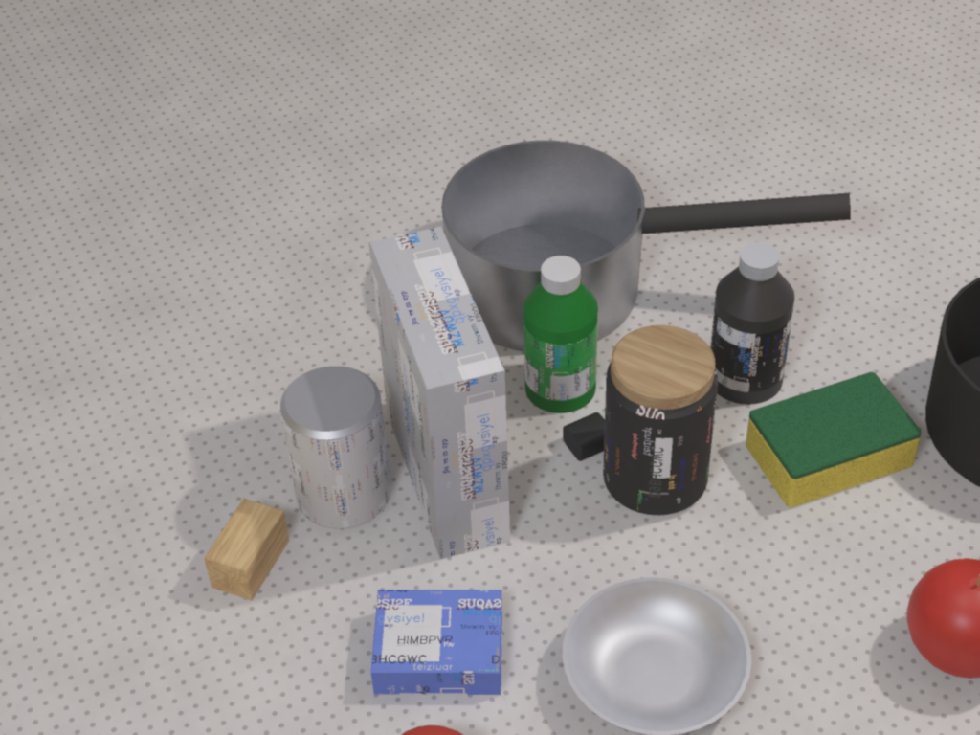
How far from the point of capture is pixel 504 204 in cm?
147.4

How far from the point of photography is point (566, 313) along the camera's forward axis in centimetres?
127.1

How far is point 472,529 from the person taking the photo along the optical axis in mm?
1225

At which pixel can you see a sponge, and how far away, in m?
[832,438], 1.258 m

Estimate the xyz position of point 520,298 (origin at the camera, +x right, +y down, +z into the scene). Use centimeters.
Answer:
(2.5, -5.7, 134.5)

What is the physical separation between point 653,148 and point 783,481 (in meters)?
0.442

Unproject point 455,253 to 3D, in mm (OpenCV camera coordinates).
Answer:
(-29, -94, 1363)

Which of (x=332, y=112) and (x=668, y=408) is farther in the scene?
(x=332, y=112)

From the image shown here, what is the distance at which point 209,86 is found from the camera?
166.7 centimetres

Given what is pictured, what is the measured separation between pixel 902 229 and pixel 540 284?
1.293 feet

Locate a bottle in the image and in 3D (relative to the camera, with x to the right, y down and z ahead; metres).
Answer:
(752, 326), at (0.203, -0.031, 1.278)

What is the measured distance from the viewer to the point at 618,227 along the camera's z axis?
145.4 centimetres

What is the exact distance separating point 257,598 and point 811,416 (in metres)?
0.443

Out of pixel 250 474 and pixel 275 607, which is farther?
pixel 250 474

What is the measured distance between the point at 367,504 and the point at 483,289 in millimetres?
219

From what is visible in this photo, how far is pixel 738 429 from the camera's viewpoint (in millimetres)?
1322

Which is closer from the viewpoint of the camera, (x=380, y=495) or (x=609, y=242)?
(x=380, y=495)

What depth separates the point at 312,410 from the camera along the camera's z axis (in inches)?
47.24

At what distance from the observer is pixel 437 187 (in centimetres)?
154.6
